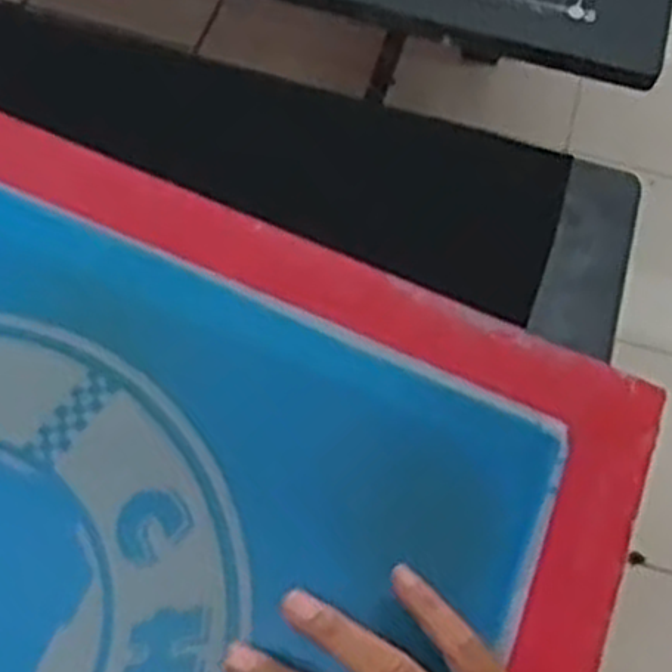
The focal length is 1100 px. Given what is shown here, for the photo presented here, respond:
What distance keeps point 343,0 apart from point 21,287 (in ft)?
1.065

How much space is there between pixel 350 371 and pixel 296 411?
3.3cm

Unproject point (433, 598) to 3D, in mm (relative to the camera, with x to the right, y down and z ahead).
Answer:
(41, 109, 472)

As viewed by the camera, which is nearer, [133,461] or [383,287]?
[133,461]

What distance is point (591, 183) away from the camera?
0.637 m

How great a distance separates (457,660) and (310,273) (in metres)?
0.196

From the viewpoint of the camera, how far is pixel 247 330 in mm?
528

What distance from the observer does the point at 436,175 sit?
0.648 meters

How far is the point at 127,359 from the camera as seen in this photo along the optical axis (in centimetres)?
51.6

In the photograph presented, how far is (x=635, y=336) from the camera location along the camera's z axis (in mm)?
1600

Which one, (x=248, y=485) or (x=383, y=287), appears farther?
(x=383, y=287)

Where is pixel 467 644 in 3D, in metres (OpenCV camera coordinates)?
(0.054, 0.125, 0.463)

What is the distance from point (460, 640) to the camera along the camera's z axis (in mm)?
463

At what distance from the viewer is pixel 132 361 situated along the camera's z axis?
0.516 metres

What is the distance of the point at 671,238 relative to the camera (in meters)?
1.652

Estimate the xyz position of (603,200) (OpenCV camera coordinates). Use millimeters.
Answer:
(153, -78, 628)

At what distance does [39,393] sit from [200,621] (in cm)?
12.5

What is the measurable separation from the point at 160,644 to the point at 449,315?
20.5 cm

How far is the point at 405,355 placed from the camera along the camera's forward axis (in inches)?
21.06

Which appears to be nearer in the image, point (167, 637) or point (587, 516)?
point (167, 637)

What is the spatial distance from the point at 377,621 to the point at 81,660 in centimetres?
12.3
